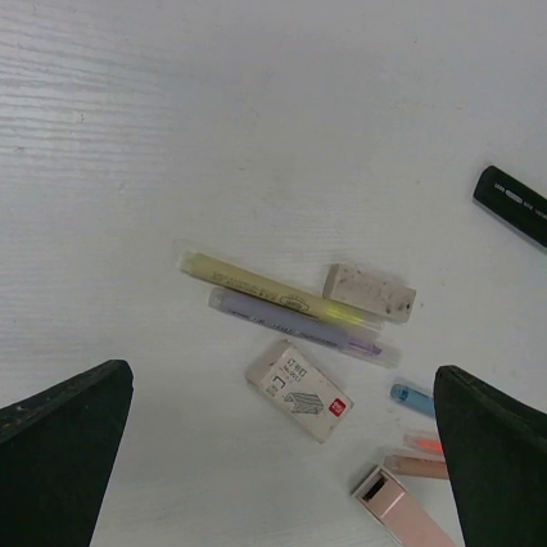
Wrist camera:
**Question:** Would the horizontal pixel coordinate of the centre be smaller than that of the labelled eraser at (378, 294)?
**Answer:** Yes.

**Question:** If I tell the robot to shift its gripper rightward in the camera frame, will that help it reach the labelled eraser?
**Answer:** Yes.

